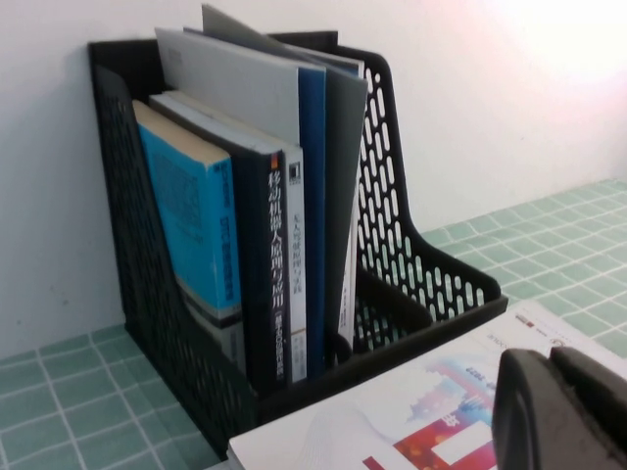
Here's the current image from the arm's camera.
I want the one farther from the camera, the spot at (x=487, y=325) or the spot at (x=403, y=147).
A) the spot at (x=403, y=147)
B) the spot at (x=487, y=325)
A
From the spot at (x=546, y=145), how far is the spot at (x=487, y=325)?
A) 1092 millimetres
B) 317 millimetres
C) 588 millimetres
C
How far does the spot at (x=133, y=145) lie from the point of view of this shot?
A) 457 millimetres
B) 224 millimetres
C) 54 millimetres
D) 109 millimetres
A
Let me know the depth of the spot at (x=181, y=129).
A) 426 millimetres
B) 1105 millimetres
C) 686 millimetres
A
